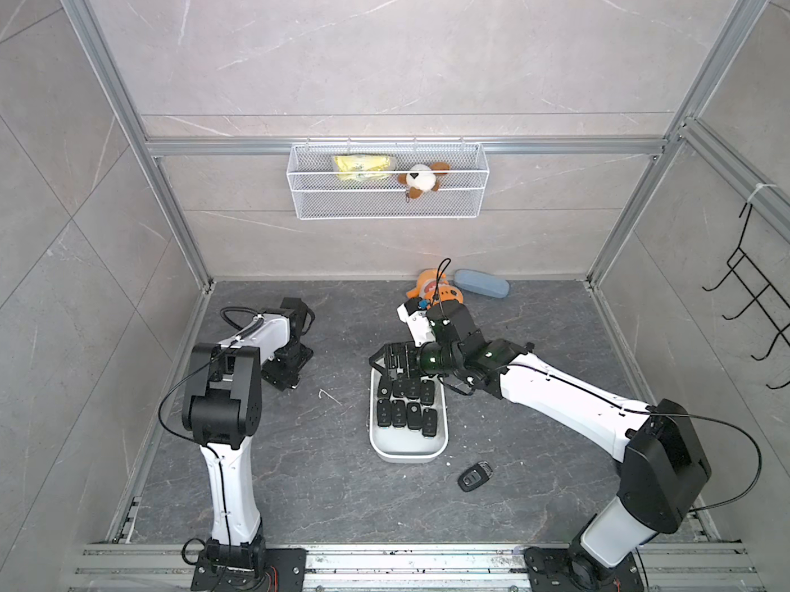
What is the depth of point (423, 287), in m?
1.12
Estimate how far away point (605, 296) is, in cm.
125.6
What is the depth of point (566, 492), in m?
0.85
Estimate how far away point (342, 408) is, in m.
0.97
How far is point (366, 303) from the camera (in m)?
1.18
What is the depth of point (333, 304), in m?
1.18
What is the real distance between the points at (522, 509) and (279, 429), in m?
0.55
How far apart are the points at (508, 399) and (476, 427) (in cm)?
36.5
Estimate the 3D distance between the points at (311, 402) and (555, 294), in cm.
76.4
